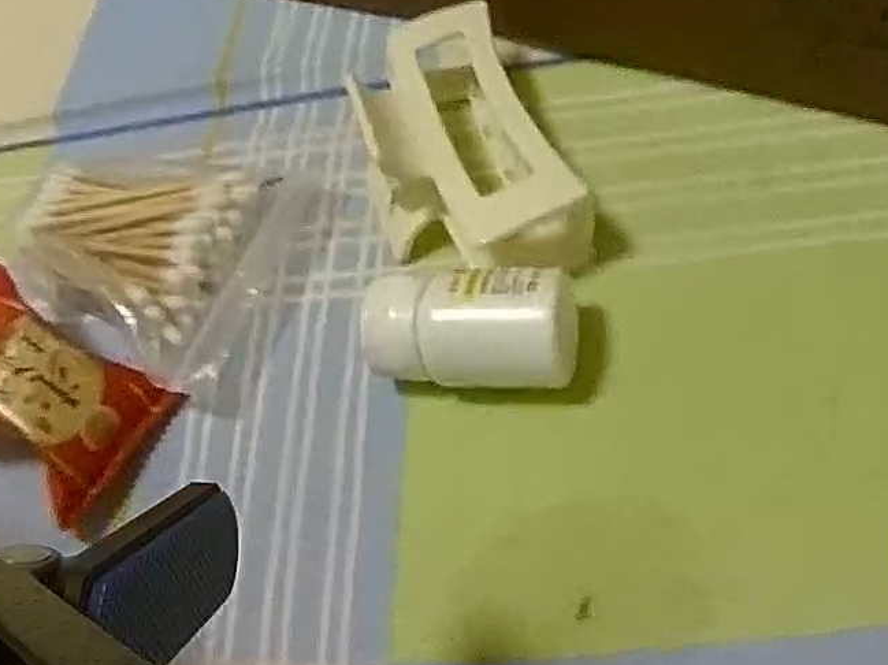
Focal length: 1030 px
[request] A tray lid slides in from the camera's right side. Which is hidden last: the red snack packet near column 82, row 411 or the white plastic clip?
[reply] the red snack packet
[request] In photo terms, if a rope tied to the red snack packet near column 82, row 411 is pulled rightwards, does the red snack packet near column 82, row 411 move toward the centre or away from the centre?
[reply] toward the centre
